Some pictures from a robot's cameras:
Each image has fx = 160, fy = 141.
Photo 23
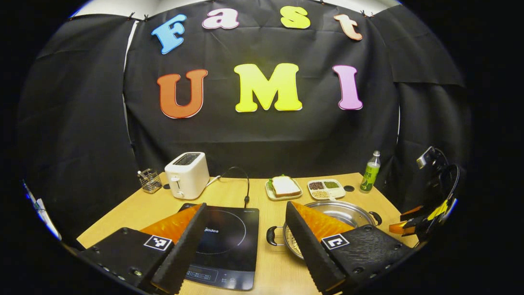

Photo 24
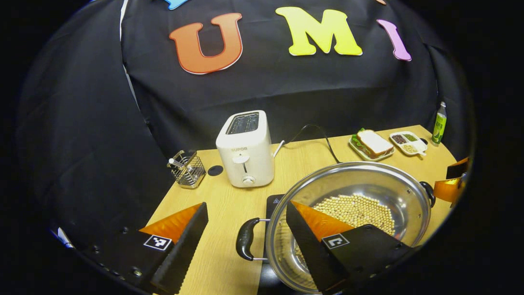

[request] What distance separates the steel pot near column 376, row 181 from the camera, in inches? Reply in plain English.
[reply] The camera sees the steel pot near column 376, row 181 at a depth of 9.1 inches.
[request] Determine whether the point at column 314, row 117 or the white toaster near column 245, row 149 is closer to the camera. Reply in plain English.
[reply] Measured from the camera, the closer of the point at column 314, row 117 and the white toaster near column 245, row 149 is the white toaster near column 245, row 149.
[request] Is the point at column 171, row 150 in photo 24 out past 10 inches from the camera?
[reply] yes
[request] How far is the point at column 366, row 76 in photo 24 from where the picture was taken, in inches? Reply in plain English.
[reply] From where the picture was taken, the point at column 366, row 76 in photo 24 is about 19.1 inches away.
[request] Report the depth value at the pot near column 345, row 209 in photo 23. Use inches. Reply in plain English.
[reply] The pot near column 345, row 209 in photo 23 is at a depth of 15.1 inches.
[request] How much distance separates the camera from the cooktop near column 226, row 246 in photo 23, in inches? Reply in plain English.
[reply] The range from the camera to the cooktop near column 226, row 246 in photo 23 is 11.7 inches.
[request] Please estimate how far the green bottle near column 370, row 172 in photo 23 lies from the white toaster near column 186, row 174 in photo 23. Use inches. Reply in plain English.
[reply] The actual distance between the green bottle near column 370, row 172 in photo 23 and the white toaster near column 186, row 174 in photo 23 is close to 27.6 inches.
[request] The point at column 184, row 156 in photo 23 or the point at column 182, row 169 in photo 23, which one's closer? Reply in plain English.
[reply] Comparing the point at column 182, row 169 in photo 23 with the point at column 184, row 156 in photo 23, the nearer to the camera is the point at column 182, row 169 in photo 23.
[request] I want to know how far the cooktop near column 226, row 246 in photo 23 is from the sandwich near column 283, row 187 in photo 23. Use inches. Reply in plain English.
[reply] Going straight from the cooktop near column 226, row 246 in photo 23 to the sandwich near column 283, row 187 in photo 23 covers 14.0 inches.
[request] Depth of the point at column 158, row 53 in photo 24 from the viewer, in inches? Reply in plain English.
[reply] From where the picture was taken, the point at column 158, row 53 in photo 24 is about 16.2 inches away.
